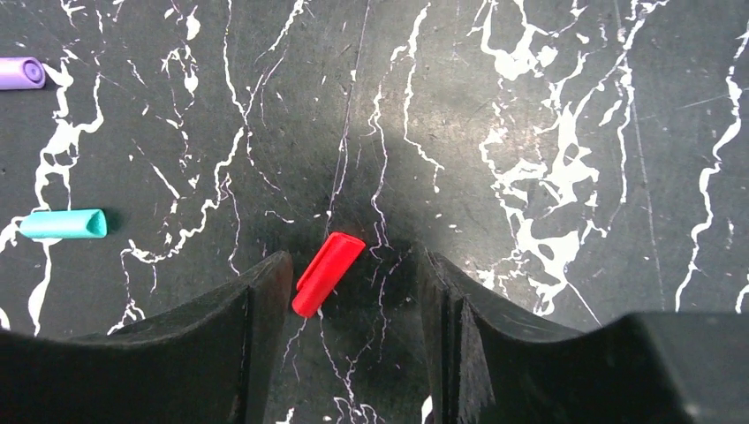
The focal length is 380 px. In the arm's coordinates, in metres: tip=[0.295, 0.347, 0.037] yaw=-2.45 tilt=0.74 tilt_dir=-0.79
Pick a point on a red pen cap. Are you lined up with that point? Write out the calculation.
Red pen cap: at (328, 273)
Going straight down, the gripper lands at: (357, 251)
Error right in the image ≈ -0.013 m
Error up in the image ≈ -0.009 m
Image right, in the arm's axes = (cos(yaw), sin(yaw)) = (cos(-2.45), sin(-2.45)) = (-0.770, -0.638)
Image up, in the arm's axes = (-sin(yaw), cos(yaw)) = (0.638, -0.770)
Move = error right × image right + error up × image up = -0.013 × (-0.770, -0.638) + (-0.009) × (0.638, -0.770) = (0.004, 0.015) m
New position = tip + move = (0.295, 0.347) + (0.004, 0.015) = (0.299, 0.362) m
Length of the move = √(0.004² + 0.015²) = 0.016 m
Lined up (within 0.02 m)? 0.016 < 0.02, so yes
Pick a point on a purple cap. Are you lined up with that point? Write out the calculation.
Purple cap: at (19, 72)
Going straight down, the gripper lands at: (357, 251)
Error right in the image ≈ -0.135 m
Error up in the image ≈ 0.073 m
Image right, in the arm's axes = (cos(yaw), sin(yaw)) = (cos(-2.45), sin(-2.45)) = (-0.770, -0.638)
Image up, in the arm's axes = (-sin(yaw), cos(yaw)) = (0.638, -0.770)
Move = error right × image right + error up × image up = -0.135 × (-0.770, -0.638) + 0.073 × (0.638, -0.770) = (0.151, 0.030) m
New position = tip + move = (0.295, 0.347) + (0.151, 0.030) = (0.446, 0.377) m
Length of the move = √(0.151² + 0.030²) = 0.154 m
Lined up (within 0.02 m)? 0.154 ≥ 0.02, so no
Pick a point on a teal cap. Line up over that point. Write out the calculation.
Teal cap: at (64, 223)
Going straight down, the gripper lands at: (357, 251)
Error right in the image ≈ -0.127 m
Error up in the image ≈ 0.012 m
Image right, in the arm's axes = (cos(yaw), sin(yaw)) = (cos(-2.45), sin(-2.45)) = (-0.770, -0.638)
Image up, in the arm's axes = (-sin(yaw), cos(yaw)) = (0.638, -0.770)
Move = error right × image right + error up × image up = -0.127 × (-0.770, -0.638) + 0.012 × (0.638, -0.770) = (0.105, 0.072) m
New position = tip + move = (0.295, 0.347) + (0.105, 0.072) = (0.400, 0.419) m
Length of the move = √(0.105² + 0.072²) = 0.127 m
Lined up to begin with (within 0.02 m)? 0.127 ≥ 0.02, so no
